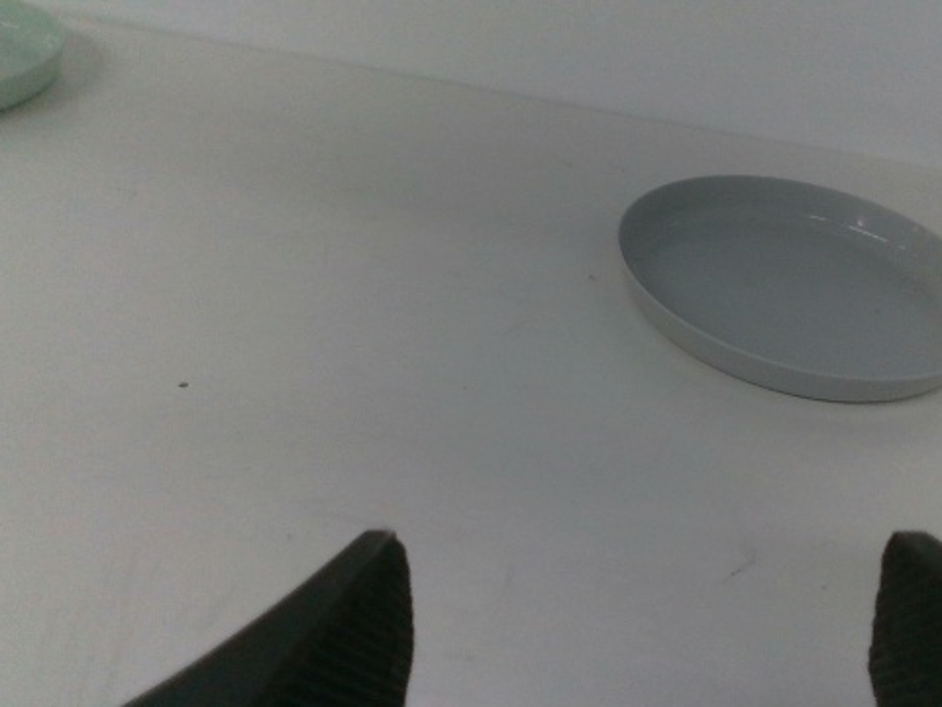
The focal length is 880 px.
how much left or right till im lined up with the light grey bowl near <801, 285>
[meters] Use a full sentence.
To line the gripper up with the light grey bowl near <801, 285>, it needs to move 0.095 m to the right.
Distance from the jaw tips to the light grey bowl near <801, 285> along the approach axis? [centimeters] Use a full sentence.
Looking down the gripper's axis, the fingertips are behind the light grey bowl near <801, 285> by 33.6 cm.
